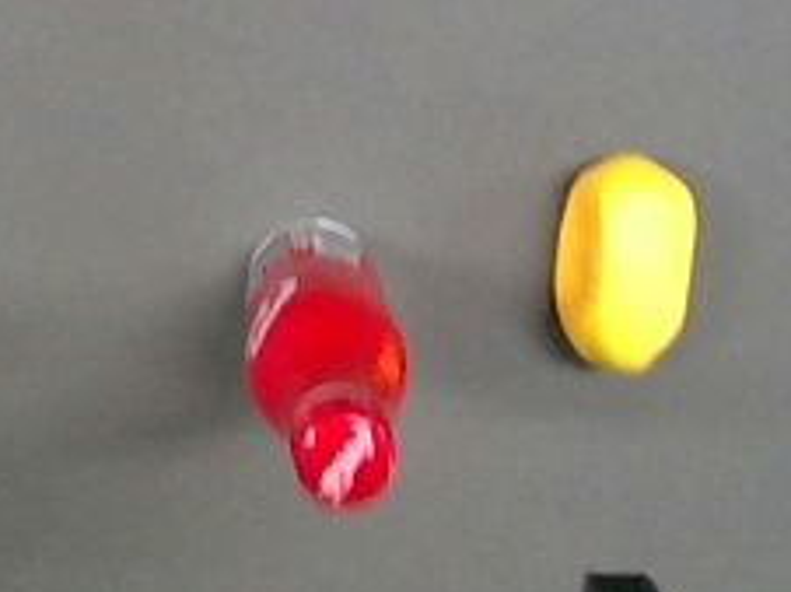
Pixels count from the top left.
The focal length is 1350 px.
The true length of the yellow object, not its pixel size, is 83 millimeters.
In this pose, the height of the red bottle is 191 millimeters.
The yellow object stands 36 millimeters high.
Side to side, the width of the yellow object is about 50 millimeters.
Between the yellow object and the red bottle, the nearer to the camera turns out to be the red bottle.
